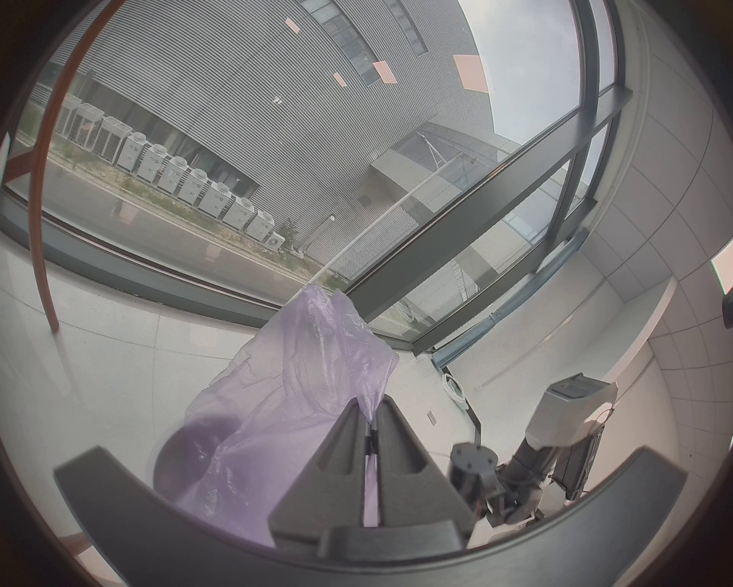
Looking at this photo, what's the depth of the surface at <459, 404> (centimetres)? 210.2 cm
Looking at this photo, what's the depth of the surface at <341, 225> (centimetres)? 61.6 cm
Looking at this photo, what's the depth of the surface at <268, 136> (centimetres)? 34.0 cm
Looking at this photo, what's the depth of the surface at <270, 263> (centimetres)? 59.9 cm
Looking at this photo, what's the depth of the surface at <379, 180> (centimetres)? 54.8 cm
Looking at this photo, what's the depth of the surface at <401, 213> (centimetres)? 67.0 cm
